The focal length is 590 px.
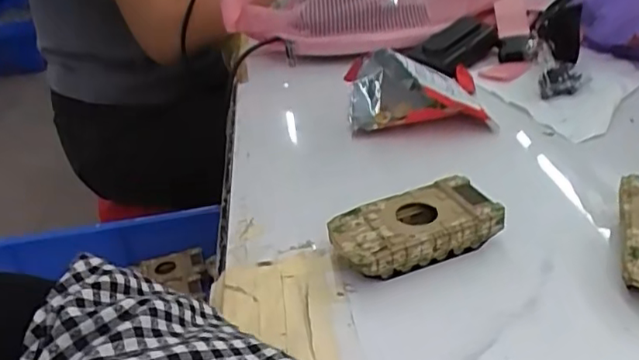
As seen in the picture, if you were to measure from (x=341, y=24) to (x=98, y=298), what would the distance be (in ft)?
1.499

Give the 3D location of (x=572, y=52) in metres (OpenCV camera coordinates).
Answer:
(0.235, -0.118, 0.545)

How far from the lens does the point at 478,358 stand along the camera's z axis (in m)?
0.281

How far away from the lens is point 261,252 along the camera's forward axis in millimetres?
362

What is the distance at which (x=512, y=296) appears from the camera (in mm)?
313

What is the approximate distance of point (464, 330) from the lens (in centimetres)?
29.4

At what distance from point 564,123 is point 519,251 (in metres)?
0.176

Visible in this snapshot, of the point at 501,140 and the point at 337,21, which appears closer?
the point at 501,140

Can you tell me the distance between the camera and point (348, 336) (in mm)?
299

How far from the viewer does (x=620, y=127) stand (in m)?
0.460

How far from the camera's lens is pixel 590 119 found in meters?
0.468

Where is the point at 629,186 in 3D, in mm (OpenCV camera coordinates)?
(184, 4, 349)

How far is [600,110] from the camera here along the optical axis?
18.63 inches

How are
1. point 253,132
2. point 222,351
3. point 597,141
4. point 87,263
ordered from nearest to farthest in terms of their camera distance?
point 222,351 → point 87,263 → point 597,141 → point 253,132

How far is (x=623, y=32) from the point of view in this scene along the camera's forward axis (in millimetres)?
552

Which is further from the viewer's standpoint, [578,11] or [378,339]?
[578,11]

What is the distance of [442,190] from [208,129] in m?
0.521

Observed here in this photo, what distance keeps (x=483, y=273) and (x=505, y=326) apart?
0.040 metres

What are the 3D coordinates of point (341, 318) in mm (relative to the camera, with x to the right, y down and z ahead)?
(12, 73, 308)

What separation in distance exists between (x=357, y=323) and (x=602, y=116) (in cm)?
29.0

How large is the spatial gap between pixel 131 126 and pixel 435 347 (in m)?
0.718

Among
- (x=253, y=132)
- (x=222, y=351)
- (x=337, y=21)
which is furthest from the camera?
(x=337, y=21)
